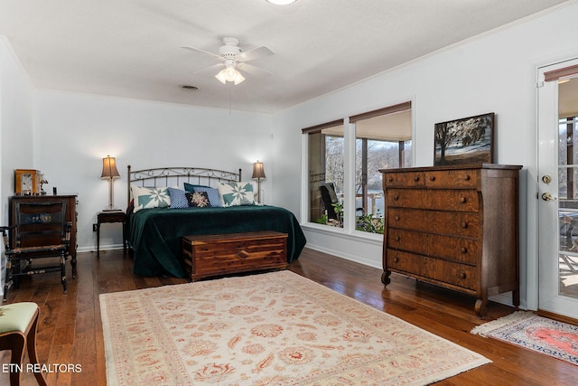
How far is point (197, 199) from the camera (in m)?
5.402
